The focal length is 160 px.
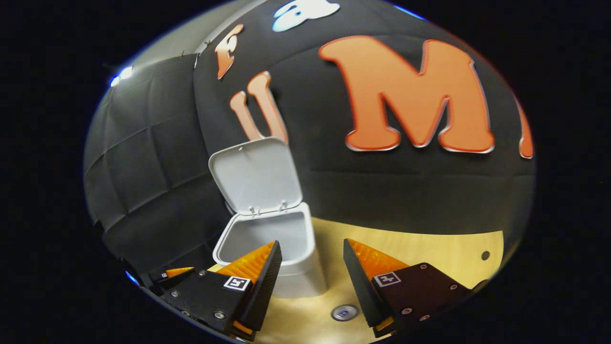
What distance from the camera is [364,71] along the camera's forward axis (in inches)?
10.55

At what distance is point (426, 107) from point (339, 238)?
580mm

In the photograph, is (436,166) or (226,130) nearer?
(436,166)

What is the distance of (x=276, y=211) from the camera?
379mm

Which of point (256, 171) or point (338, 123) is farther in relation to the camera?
point (338, 123)

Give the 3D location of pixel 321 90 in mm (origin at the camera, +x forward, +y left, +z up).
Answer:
(357, -42, 266)

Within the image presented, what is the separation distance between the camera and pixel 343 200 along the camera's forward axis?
53.2cm

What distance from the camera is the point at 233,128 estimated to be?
59.1cm

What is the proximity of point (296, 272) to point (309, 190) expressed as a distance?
1.276 feet

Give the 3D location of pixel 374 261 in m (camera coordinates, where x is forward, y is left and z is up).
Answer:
(0.089, -0.051, -0.071)

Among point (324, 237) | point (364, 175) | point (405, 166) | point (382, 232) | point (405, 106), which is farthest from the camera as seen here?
point (324, 237)

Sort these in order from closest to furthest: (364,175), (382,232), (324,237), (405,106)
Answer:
1. (405,106)
2. (364,175)
3. (382,232)
4. (324,237)

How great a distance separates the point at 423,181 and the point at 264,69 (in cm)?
64.4

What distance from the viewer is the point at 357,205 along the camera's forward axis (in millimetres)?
511

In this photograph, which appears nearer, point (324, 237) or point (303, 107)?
point (303, 107)

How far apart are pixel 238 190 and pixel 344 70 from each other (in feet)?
1.43

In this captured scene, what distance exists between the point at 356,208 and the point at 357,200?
45mm

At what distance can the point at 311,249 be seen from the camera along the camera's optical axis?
9.19 inches

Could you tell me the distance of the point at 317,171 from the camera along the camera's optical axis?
1.702 feet

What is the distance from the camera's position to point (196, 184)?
72.4cm

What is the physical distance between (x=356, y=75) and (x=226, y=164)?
0.39 m

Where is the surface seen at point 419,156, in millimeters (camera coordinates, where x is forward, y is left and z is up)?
(324, -307, 58)

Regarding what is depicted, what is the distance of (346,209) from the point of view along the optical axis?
0.55 metres
